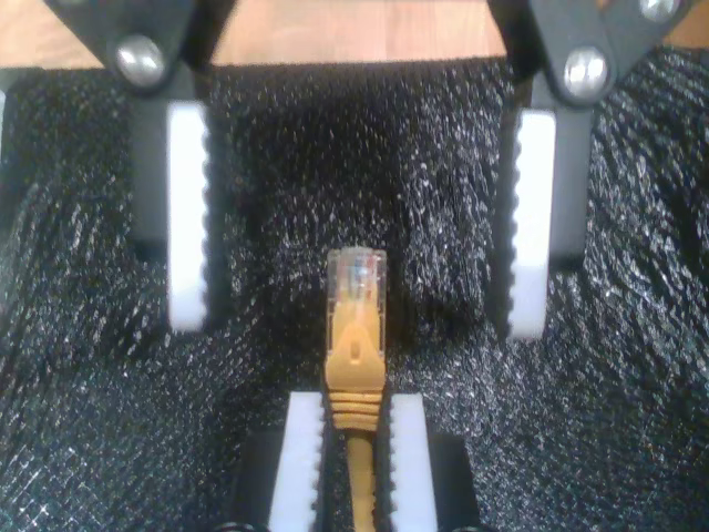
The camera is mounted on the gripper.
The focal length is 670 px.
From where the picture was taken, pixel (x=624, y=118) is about 45.9 cm away.
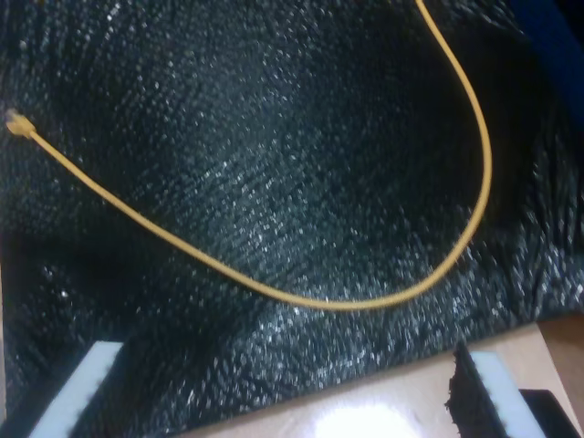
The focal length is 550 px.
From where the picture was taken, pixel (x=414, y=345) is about 43.1 cm away.
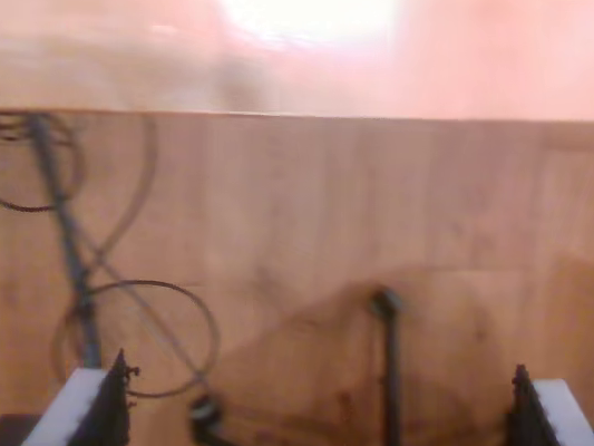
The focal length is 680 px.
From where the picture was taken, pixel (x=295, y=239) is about 106.5 cm away.
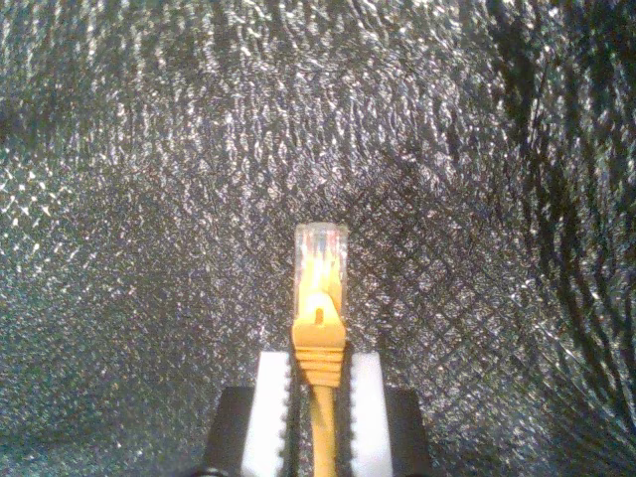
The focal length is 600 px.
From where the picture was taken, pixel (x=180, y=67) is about 29.7 cm away.
